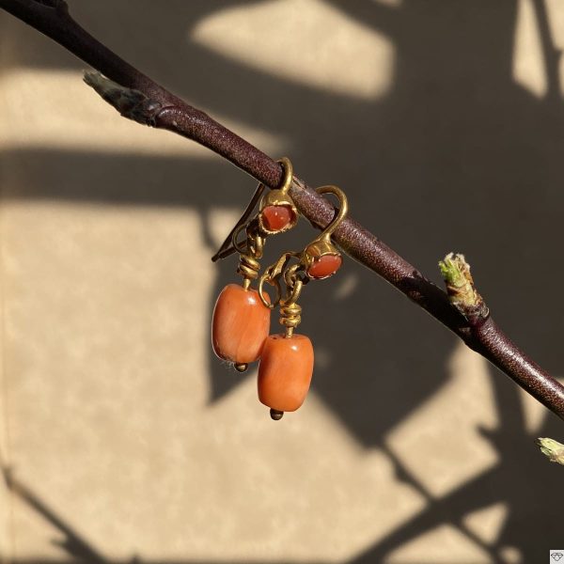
nearer the camera, pixel (110, 71) or the earring @ (289, 344):
pixel (110, 71)
range to pixel (329, 234) (inches):
6
depth at the barrel-shaped coral bead @ (285, 371) (inches):
6
the orange coral bead @ (239, 324) distance from lens (inches):
6
estimated depth of pixel (265, 368) (inches):
6
camera depth of pixel (290, 270) (inches):
6
